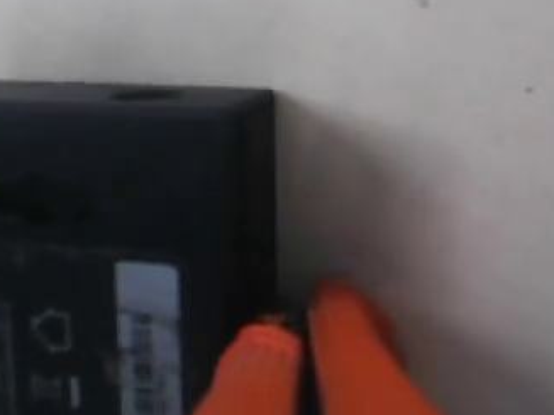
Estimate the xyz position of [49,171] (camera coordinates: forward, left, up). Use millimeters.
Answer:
(114, 31, 5)

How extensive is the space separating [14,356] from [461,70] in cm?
7.5

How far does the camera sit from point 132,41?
13.5cm

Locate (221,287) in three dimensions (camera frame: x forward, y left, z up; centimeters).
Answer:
(10.9, 0.7, -1.0)

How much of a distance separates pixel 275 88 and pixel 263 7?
12mm

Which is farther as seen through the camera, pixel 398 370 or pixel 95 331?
pixel 95 331

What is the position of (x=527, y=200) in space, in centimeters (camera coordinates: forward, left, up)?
(11.1, -3.4, 0.1)

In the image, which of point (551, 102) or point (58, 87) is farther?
point (58, 87)

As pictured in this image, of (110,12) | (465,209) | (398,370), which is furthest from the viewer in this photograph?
(110,12)

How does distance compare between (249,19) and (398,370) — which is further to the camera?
(249,19)

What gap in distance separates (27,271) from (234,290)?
0.030m

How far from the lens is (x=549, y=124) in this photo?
0.354 feet

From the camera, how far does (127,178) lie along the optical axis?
0.110 m

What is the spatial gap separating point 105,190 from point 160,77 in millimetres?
30

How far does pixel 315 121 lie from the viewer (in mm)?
123

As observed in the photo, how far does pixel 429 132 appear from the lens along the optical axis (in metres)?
0.116

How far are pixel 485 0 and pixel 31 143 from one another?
6.4 cm

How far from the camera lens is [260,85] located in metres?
0.126

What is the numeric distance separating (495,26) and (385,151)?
0.024 meters

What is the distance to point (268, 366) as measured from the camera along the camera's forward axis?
9.6 cm

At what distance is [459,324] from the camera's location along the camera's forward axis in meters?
0.120

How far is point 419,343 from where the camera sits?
0.124m

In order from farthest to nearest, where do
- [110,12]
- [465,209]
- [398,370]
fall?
[110,12], [465,209], [398,370]
